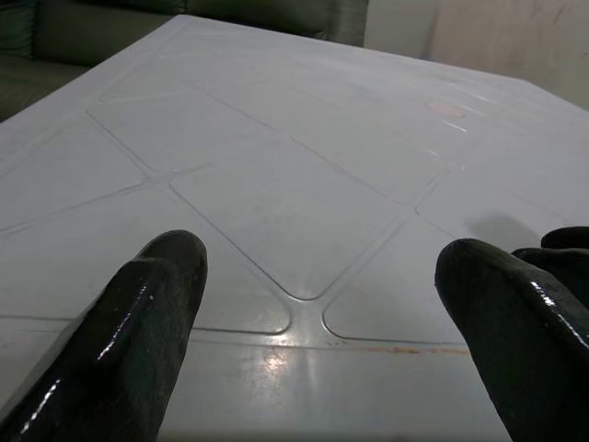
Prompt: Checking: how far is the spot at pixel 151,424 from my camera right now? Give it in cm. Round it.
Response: 7 centimeters

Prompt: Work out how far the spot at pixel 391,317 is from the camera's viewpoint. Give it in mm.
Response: 143 millimeters

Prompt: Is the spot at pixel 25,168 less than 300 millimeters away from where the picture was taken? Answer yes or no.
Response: yes

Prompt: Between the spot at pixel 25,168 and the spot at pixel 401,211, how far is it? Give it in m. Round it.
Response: 0.19 meters

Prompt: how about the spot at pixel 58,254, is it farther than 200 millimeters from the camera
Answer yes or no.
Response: no

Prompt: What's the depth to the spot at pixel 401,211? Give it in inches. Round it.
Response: 8 inches

